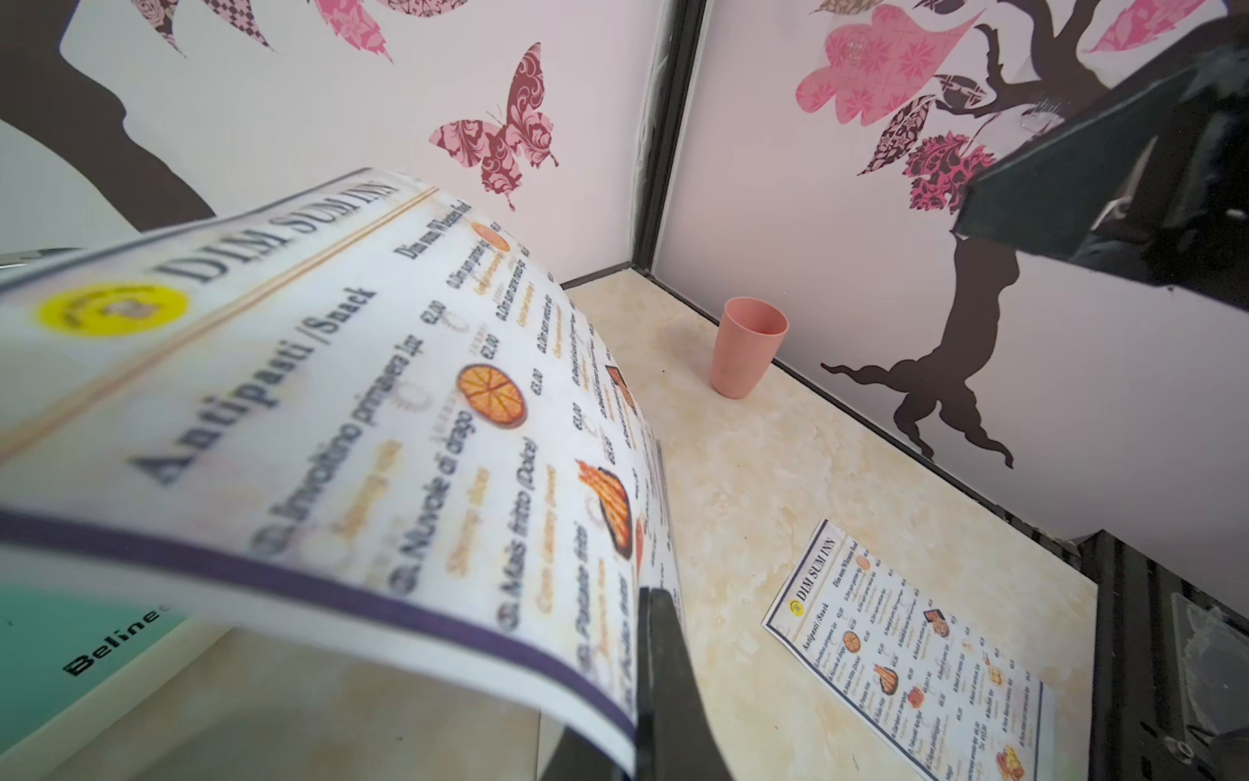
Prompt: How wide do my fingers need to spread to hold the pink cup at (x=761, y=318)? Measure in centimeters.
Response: Approx. 6.9 centimeters

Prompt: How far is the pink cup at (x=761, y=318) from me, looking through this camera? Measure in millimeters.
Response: Approx. 547 millimeters

